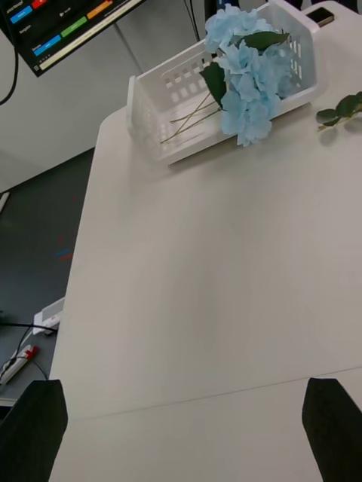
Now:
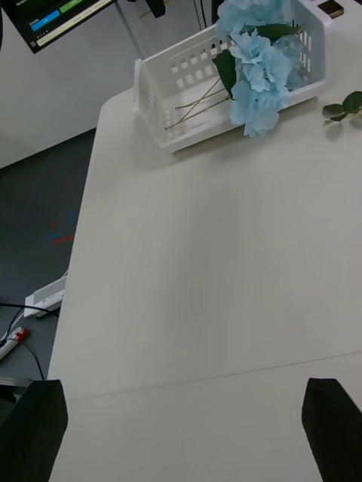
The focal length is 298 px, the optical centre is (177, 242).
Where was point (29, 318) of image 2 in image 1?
[38, 336]
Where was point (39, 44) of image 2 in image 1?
[42, 67]
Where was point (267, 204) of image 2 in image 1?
[262, 213]
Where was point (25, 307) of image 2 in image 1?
[33, 326]
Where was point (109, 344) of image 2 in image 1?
[106, 363]
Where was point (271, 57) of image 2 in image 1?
[259, 67]
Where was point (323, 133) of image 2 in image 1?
[317, 139]
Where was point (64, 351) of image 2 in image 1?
[62, 371]
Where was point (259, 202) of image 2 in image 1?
[254, 211]
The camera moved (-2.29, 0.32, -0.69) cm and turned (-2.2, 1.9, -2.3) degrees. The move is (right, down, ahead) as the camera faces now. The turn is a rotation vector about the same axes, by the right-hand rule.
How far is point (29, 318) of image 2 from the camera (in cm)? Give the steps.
Same point in image 1: (38, 336)
Lens distortion: small
Without the rotation = (38, 336) rotated by (2.2, -1.9, 2.3) degrees = (24, 319)
Parallax in x = 24 - 29 = -5 px, too small to triangulate
Depth by eye ≈ 161.8 cm
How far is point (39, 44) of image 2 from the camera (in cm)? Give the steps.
Same point in image 1: (42, 67)
Lens distortion: too large to triangulate
Depth by eye ≈ 159.3 cm
